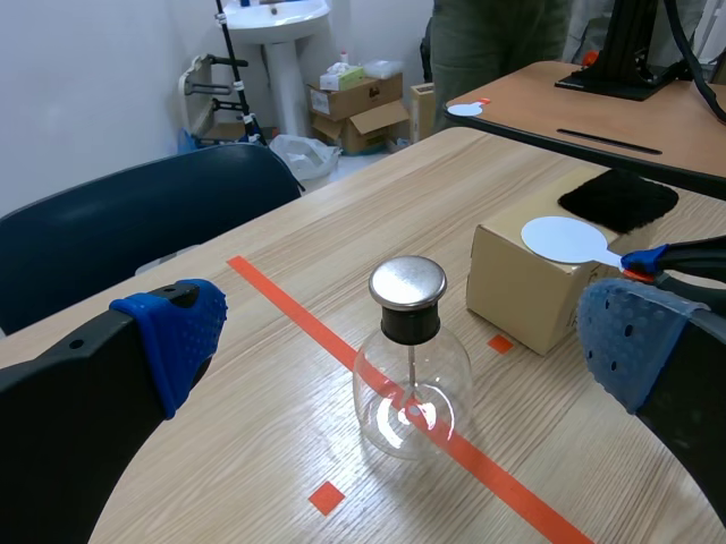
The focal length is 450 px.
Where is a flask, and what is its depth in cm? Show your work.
Position in the image: (410, 389)
Opposite edges: (355, 358), (466, 355)
Size in pixels = √((466 − 355)² + (358 − 355)²) = 111 px
Real size ≈ 8.2 cm
Distance = focal length × real size ÷ size in pixels = 450 × 8.2 ÷ 111 = 33.2 cm
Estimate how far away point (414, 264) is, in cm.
29.3
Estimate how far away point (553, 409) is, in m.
0.375
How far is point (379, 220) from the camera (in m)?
0.615
